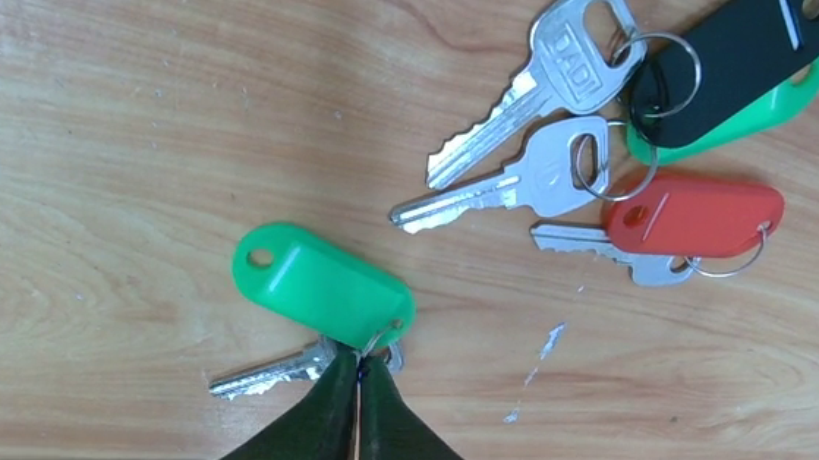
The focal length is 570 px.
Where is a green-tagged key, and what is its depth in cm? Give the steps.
Position in the image: (289, 270)
Edges: (238, 245), (406, 329)
Size in pixels = √((406 − 238)² + (329 − 245)²) = 188 px
Physical size ≈ 4.8 cm
Distance = focal length × physical size / size in pixels = 570 × 4.8 / 188 = 14.6 cm
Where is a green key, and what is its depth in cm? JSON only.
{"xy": [780, 104], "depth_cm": 13.2}
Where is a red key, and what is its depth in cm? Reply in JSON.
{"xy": [689, 214], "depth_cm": 14.2}
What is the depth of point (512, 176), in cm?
13.2
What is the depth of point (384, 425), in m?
0.095
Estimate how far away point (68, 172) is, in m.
0.115
